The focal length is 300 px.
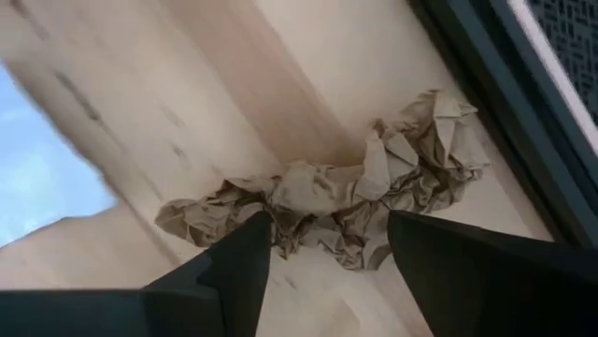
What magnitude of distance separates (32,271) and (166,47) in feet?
0.345

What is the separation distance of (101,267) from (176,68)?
87mm

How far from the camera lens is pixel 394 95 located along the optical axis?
4.98 inches

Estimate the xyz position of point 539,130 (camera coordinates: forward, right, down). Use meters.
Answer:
(0.117, 0.094, -0.016)

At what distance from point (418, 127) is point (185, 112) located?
0.091 metres

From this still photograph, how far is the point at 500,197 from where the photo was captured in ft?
0.437

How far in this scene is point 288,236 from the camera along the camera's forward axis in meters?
0.116

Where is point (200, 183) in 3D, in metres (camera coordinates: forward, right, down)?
(0.124, -0.041, 0.005)

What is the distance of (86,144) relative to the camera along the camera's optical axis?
11.9 centimetres

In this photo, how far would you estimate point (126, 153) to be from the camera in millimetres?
120

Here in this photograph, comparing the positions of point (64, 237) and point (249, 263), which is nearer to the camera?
point (249, 263)

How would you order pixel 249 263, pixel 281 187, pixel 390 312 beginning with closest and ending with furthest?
pixel 249 263 < pixel 281 187 < pixel 390 312

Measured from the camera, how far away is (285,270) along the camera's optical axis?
0.130m

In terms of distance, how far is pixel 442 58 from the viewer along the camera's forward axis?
12.6 centimetres

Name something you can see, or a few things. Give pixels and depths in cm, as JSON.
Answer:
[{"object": "crumpled brown paper wad", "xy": [338, 201], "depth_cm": 10.6}]

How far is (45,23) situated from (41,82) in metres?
0.022

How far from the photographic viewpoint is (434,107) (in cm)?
10.8

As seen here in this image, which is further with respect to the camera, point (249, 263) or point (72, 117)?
point (72, 117)
